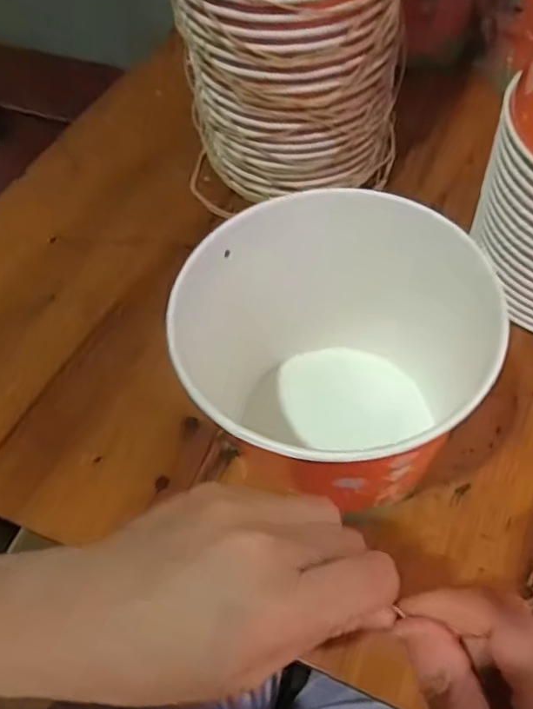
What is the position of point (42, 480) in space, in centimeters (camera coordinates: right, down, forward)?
(-14.9, 8.8, 40.0)

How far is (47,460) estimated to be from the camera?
411mm

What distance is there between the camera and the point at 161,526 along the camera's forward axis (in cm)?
20.0

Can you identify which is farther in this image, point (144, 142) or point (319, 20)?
point (144, 142)

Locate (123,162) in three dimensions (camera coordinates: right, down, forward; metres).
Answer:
(-0.123, -0.167, 0.550)

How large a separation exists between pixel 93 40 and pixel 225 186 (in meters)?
1.340

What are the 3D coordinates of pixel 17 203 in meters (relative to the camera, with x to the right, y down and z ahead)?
(-0.213, -0.127, 0.546)

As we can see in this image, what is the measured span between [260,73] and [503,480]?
1.076 feet

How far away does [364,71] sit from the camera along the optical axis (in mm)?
446

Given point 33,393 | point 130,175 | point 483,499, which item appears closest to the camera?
point 483,499

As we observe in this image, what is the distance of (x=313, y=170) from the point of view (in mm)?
495

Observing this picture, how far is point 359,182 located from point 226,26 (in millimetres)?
159

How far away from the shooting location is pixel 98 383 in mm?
445

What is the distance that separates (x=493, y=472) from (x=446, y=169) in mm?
304

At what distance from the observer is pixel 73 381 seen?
0.450 metres

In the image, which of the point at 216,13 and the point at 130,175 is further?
the point at 130,175

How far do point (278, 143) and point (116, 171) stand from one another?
0.156m

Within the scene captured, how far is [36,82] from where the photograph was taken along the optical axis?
1547 millimetres

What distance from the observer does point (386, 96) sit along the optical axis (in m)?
0.485

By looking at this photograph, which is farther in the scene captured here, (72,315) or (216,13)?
(72,315)

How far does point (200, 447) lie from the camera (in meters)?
0.400

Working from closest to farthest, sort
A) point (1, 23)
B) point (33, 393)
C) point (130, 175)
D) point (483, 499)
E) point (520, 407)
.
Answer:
1. point (483, 499)
2. point (520, 407)
3. point (33, 393)
4. point (130, 175)
5. point (1, 23)

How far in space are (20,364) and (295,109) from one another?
28.3 centimetres
